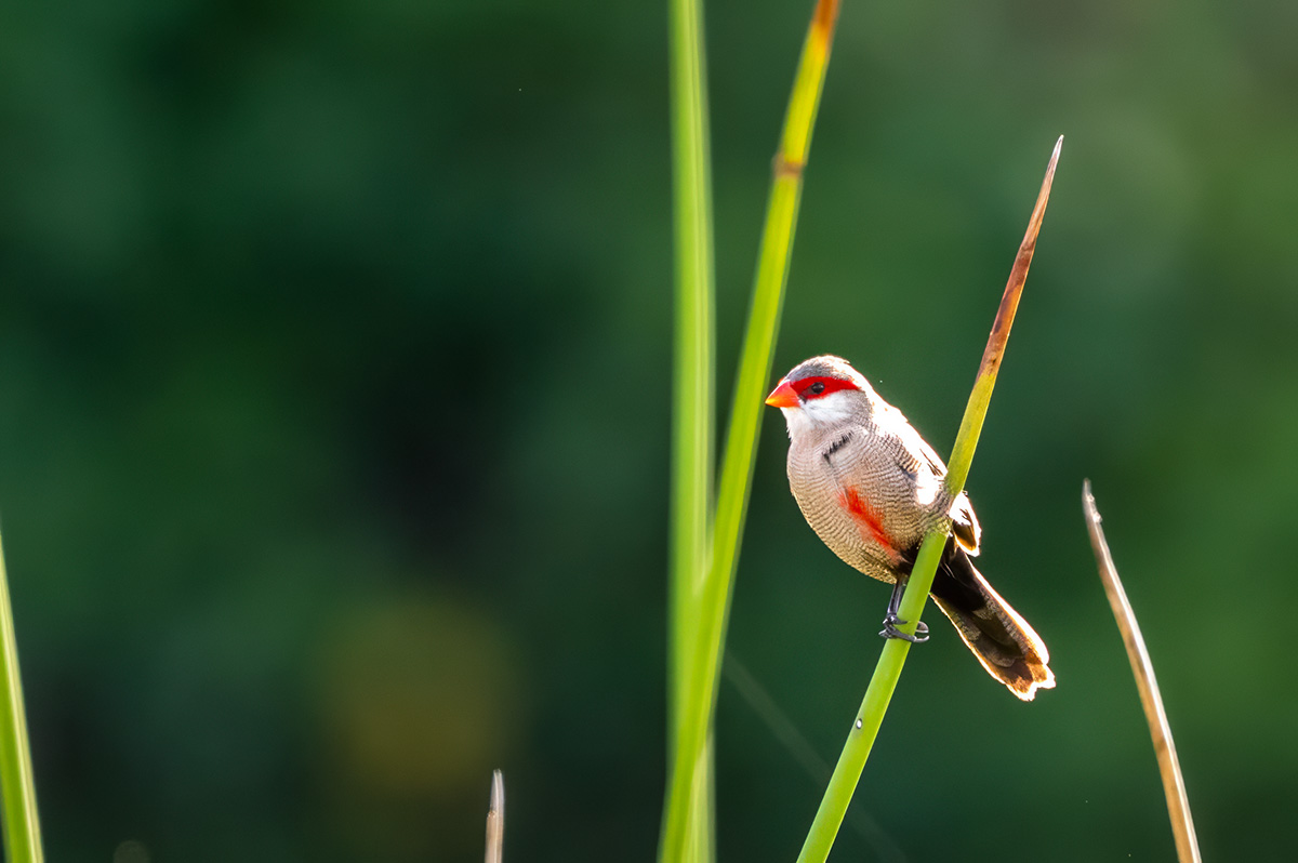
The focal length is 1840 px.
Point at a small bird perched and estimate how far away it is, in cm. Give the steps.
Pixel: (896, 512)
Endpoints: (790, 374), (1033, 695)
Size in pixels = √((1033 - 790)² + (695 - 374)²) = 403 px
Real size ≈ 9.6 cm
Distance = focal length × real size / size in pixels = 1840 × 9.6 / 403 = 43.8 cm
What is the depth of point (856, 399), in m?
0.454
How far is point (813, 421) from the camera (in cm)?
45.4
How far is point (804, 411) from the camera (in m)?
0.459
